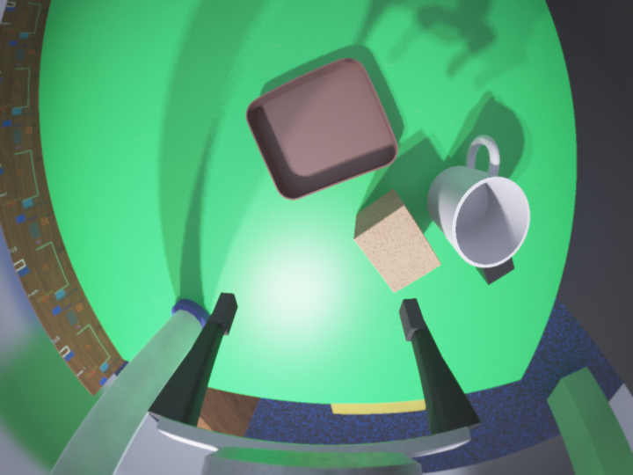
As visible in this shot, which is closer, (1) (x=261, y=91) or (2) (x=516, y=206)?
(2) (x=516, y=206)

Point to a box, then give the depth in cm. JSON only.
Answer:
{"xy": [394, 242], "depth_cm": 21.5}

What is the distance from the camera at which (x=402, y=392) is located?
40.3 cm

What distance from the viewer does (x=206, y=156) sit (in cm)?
30.2

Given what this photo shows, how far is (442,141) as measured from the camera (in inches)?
9.63

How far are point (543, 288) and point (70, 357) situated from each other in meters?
1.141

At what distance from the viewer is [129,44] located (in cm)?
24.8

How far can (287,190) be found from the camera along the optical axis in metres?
0.294

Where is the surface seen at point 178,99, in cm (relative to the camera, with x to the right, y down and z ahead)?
(-19.5, -19.5, 27.7)

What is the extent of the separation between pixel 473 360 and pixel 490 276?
0.697 ft

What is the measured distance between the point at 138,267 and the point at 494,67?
26.22 inches

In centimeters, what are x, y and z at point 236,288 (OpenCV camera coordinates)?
(-12.6, 7.9, 37.1)

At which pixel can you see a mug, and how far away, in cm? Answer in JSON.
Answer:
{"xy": [483, 212], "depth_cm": 25.9}

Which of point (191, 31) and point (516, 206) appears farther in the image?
point (191, 31)

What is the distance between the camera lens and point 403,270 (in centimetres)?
22.3

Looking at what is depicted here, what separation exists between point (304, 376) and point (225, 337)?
0.549 feet

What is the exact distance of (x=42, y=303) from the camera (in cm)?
36.7

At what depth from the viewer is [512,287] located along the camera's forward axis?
28.8cm

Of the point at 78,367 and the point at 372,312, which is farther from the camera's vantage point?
the point at 78,367

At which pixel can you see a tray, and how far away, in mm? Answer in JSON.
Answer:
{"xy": [322, 129], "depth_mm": 264}
